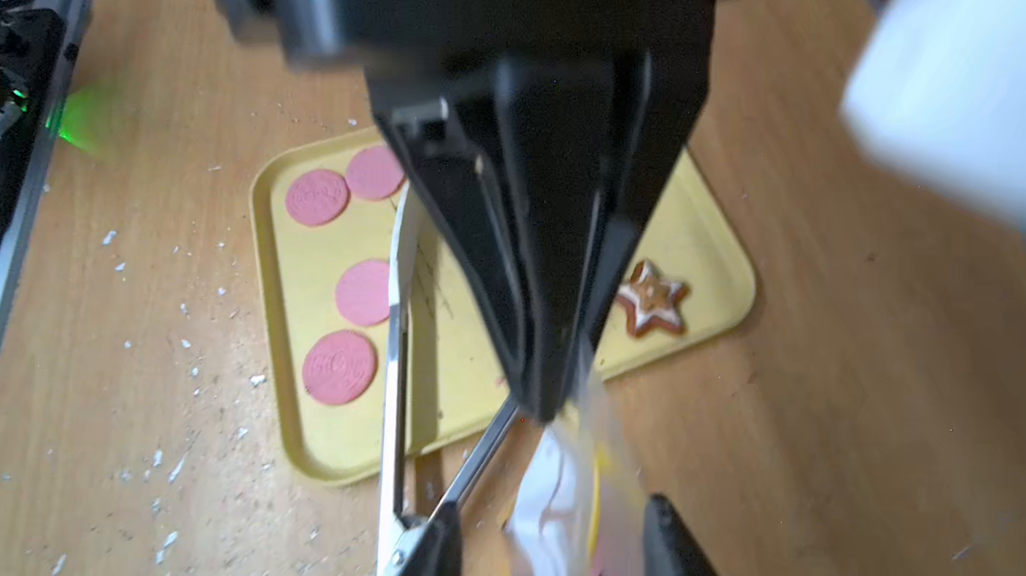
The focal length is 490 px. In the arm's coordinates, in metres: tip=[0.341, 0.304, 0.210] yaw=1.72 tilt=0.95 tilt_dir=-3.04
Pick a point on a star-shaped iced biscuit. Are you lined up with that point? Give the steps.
Star-shaped iced biscuit: pixel (652, 296)
Going straight down, the gripper lands at: (518, 523)
Gap right in the image ≈ 0.083 m
Gap up in the image ≈ 0.122 m
Image right, in the arm's axes = (cos(yaw), sin(yaw)) = (cos(1.72), sin(1.72)) = (-0.149, 0.989)
Image up, in the arm's axes = (-sin(yaw), cos(yaw)) = (-0.989, -0.149)
Move = gap right × image right + gap up × image up = 0.083 × (-0.149, 0.989) + 0.122 × (-0.989, -0.149) = (-0.133, 0.064) m
New position = tip + move = (0.341, 0.304) + (-0.133, 0.064) = (0.208, 0.368) m
Distance to move = √((-0.133)² + 0.064²) = 0.148 m
Lined up (within 0.02 m)? 0.148 ≥ 0.02, so no
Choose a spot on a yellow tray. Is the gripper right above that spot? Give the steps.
Yellow tray: pixel (704, 236)
Going straight down, the gripper lands at: (518, 523)
Gap right in the image ≈ 0.128 m
Gap up in the image ≈ 0.170 m
Image right, in the arm's axes = (cos(yaw), sin(yaw)) = (cos(1.72), sin(1.72)) = (-0.149, 0.989)
Image up, in the arm's axes = (-sin(yaw), cos(yaw)) = (-0.989, -0.149)
Move = gap right × image right + gap up × image up = 0.128 × (-0.149, 0.989) + 0.170 × (-0.989, -0.149) = (-0.187, 0.101) m
New position = tip + move = (0.341, 0.304) + (-0.187, 0.101) = (0.154, 0.405) m
Distance to move = √((-0.187)² + 0.101²) = 0.213 m
Lined up (within 0.02 m)? 0.213 ≥ 0.02, so no
